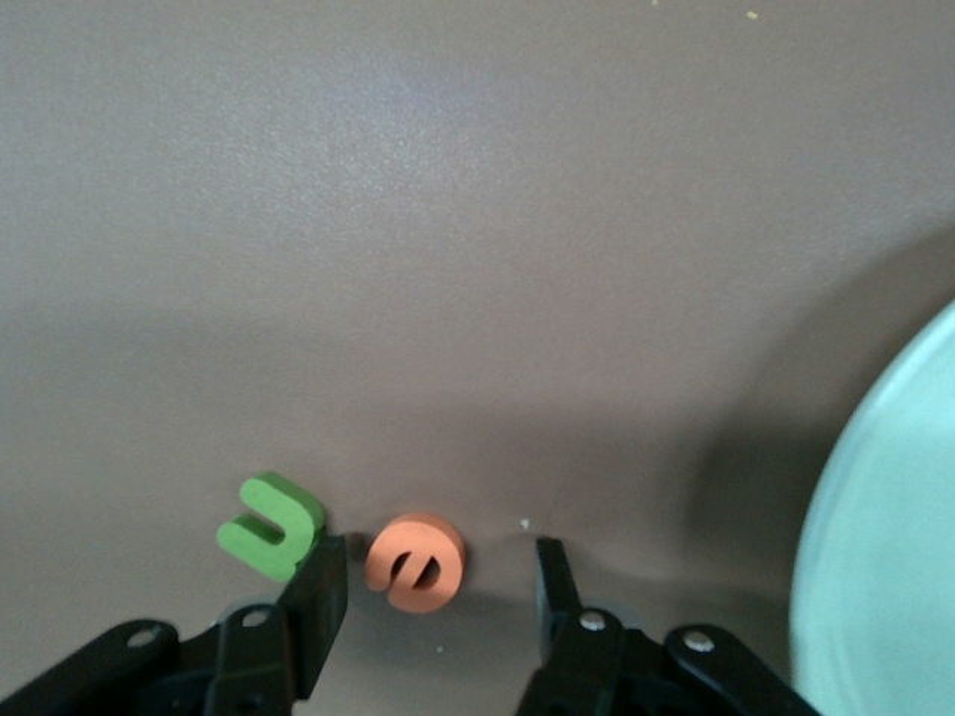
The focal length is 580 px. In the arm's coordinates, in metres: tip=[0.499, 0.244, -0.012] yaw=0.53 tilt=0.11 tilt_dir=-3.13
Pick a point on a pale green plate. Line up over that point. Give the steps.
Pale green plate: pixel (873, 588)
Spot straight below the gripper: (443, 570)
Gap right in the image: about 0.110 m
Gap up in the image: about 0.003 m
Image right, in the arm's axes = (cos(yaw), sin(yaw)) = (cos(0.53), sin(0.53)) = (0.863, 0.506)
Image up, in the arm's axes = (-sin(yaw), cos(yaw)) = (-0.506, 0.863)
Move = gap right * image right + gap up * image up = 0.110 * (0.863, 0.506) + 0.003 * (-0.506, 0.863) = (0.093, 0.058) m
New position = tip + move = (0.499, 0.244) + (0.093, 0.058) = (0.592, 0.302) m
Length of the move = sqrt(0.093^2 + 0.058^2) = 0.110 m
Already lined up (within 0.02 m)? 0.110 >= 0.02, so no
